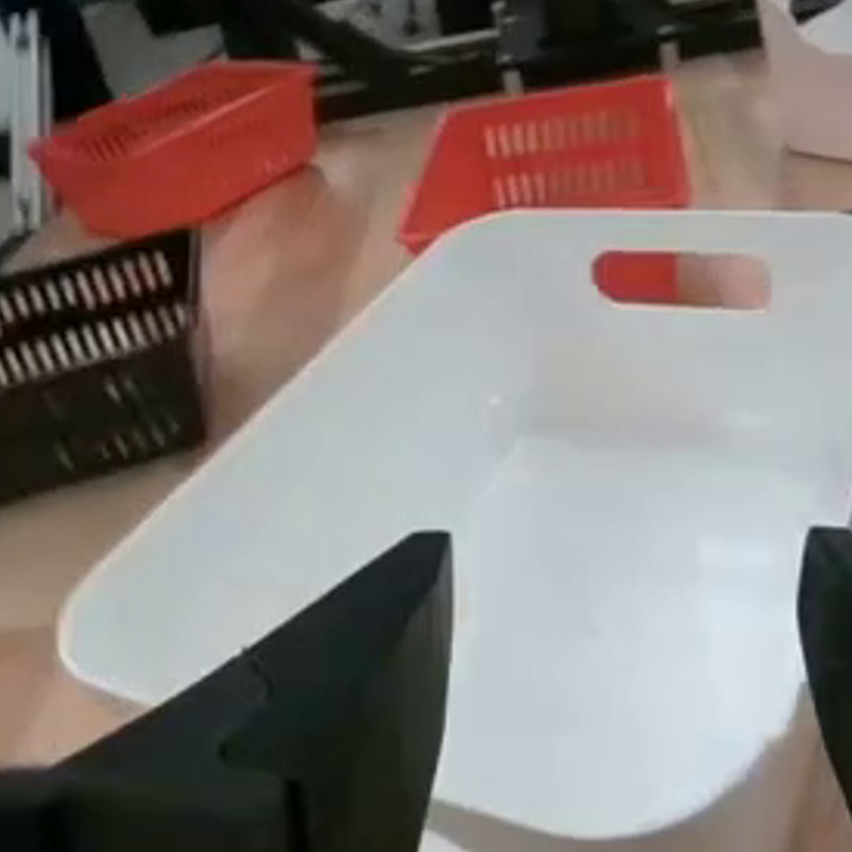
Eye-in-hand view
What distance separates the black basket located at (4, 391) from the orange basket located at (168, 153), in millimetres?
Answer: roughly 228 mm
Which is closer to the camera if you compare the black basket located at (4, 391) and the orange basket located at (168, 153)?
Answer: the black basket
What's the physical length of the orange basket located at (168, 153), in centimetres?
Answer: roughly 15.4 cm
